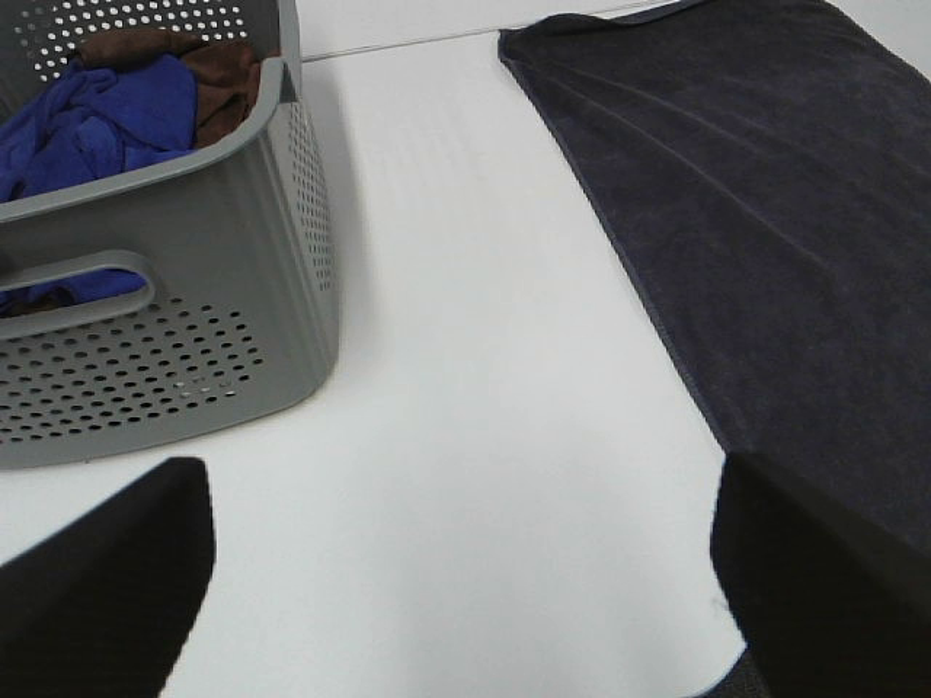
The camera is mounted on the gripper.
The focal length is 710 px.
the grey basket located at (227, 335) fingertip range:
268 mm
